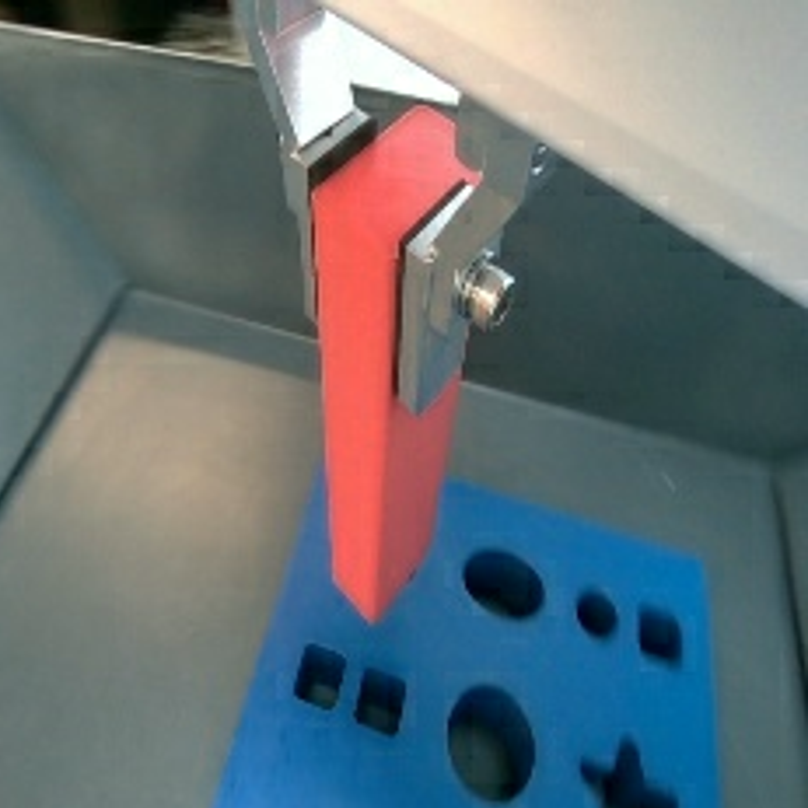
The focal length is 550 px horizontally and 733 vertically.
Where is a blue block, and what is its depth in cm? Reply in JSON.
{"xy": [550, 732], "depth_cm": 27.1}
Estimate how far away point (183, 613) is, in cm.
35.4
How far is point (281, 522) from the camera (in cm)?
38.4
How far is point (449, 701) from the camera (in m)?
0.279
